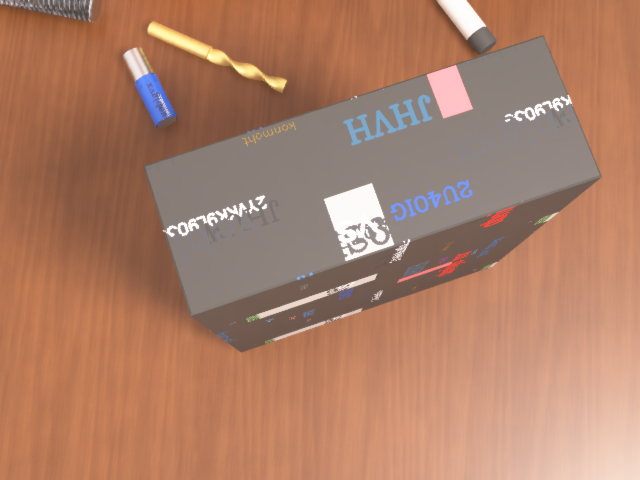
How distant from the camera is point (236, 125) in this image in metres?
0.558

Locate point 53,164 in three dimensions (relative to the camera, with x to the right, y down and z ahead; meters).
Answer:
(-0.164, -0.047, 0.553)

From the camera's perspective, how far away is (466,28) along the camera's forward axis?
1.826 feet

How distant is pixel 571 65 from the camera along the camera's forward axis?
1.854 feet

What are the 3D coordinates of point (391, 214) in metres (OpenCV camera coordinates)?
(0.026, -0.009, 0.327)

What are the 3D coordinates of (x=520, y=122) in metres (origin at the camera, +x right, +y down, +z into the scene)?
(0.074, -0.044, 0.333)

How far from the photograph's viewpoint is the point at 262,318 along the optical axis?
401 millimetres

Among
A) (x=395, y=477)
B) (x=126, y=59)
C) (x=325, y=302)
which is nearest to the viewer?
(x=325, y=302)

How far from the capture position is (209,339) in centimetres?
53.3

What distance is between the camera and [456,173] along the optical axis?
1.081 feet

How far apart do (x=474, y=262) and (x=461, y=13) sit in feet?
0.562

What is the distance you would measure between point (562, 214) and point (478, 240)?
0.176 meters

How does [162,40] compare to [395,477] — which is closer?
[395,477]

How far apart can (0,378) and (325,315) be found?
20.0 cm

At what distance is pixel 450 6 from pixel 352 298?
217mm

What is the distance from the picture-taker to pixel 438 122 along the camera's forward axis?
333 millimetres

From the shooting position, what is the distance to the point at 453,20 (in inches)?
22.12

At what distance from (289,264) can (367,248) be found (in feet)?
0.094

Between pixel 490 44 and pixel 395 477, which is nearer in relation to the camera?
pixel 395 477

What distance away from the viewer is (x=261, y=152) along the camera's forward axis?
0.331 meters

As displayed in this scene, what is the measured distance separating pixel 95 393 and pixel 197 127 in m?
0.172

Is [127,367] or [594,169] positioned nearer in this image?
[594,169]

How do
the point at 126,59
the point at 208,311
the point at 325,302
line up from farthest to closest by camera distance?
the point at 126,59, the point at 325,302, the point at 208,311
